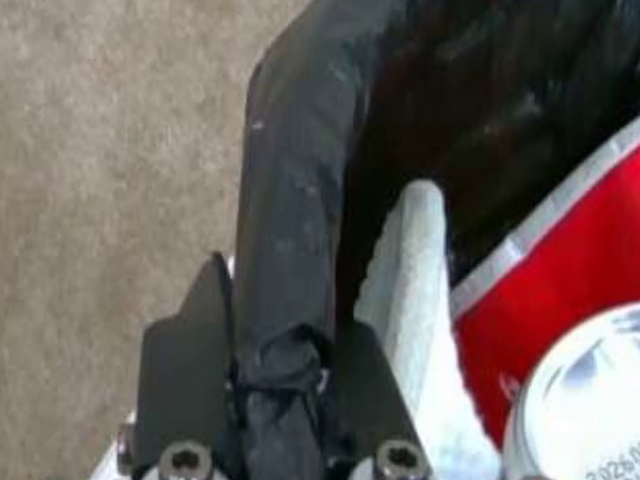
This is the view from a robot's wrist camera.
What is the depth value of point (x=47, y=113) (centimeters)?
55 centimeters
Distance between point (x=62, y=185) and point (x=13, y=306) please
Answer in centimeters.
9 centimeters
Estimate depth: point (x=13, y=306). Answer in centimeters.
48 centimeters
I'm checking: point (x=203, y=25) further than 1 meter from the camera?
no
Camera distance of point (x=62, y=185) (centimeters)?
53 centimeters
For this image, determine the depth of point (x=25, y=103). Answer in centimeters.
54 centimeters
